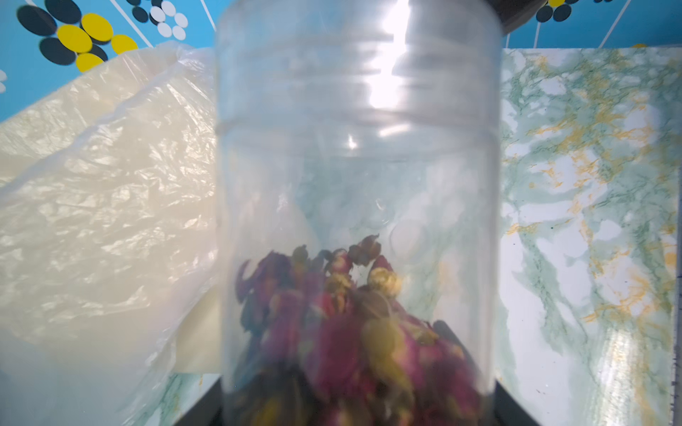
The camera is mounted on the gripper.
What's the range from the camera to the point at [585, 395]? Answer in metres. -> about 0.203m
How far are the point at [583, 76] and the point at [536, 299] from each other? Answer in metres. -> about 0.391m
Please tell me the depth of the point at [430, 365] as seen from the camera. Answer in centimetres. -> about 8.1cm
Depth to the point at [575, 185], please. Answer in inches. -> about 12.0in
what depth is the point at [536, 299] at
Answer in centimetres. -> about 25.0cm
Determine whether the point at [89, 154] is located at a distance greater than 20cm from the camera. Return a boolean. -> false
